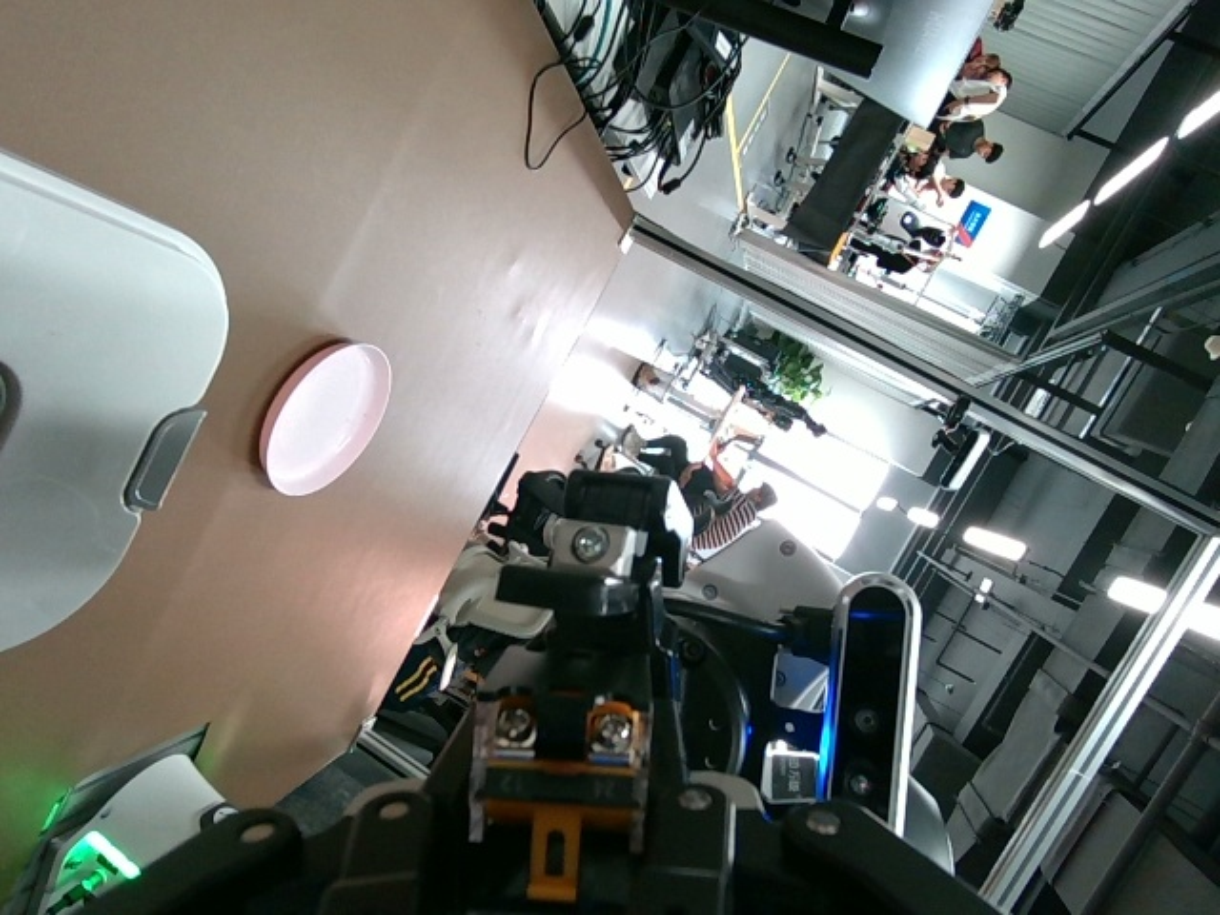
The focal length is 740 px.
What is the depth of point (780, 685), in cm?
31.8
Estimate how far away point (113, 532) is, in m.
0.411
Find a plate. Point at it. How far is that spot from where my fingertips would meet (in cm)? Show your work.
Where the fingertips would meet: at (569, 745), depth ≈ 16.4 cm
Plate: at (325, 418), depth ≈ 82.3 cm
Forward = object depth − fingertip depth = 82.3 − 16.4 = 65.9 cm
Right of the fingertips ≈ -31.5 cm
Down from the fingertips ≈ -11.5 cm
Distance = √(forward² + right² + down²) = √(65.9² + (-31.5)² + (-11.5)²) = 73.9 cm
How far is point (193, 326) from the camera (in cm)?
39.0
